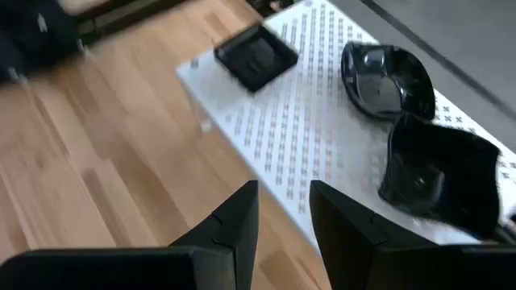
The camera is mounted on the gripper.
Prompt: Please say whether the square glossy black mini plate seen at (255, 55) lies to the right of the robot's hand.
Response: no

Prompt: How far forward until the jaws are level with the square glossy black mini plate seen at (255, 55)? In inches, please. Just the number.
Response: 7.4

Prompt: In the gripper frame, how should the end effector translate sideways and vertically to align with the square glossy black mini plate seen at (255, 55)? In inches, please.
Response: 0.8 left / 1.9 up

